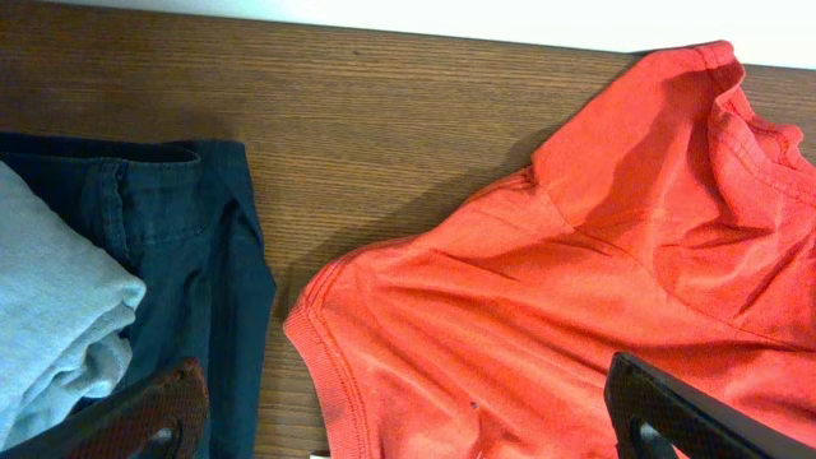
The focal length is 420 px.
If this image were projected onto a see-through screen, is the navy garment near 157,199 on the right or left for viewers behind the screen?

right

After flipping this image so left swaps with right, is the grey garment near 72,295 on the left or right?

right

